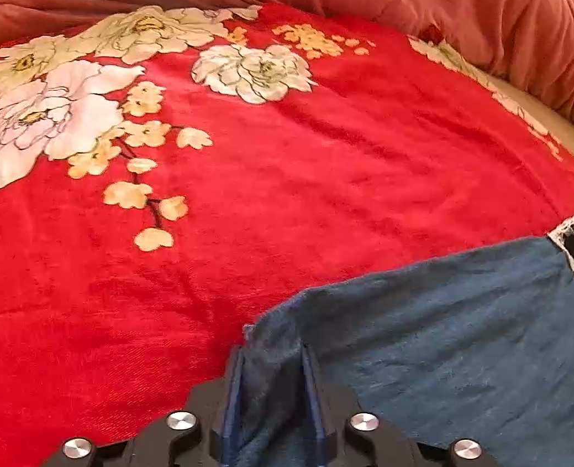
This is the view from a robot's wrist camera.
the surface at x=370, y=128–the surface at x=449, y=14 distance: 41.7 cm
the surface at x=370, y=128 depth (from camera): 23.8 cm
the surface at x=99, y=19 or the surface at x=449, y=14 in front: the surface at x=99, y=19
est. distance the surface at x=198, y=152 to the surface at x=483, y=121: 28.5 cm
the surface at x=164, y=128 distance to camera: 19.2 cm
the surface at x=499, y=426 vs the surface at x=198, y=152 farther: the surface at x=198, y=152
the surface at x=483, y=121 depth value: 29.6 cm
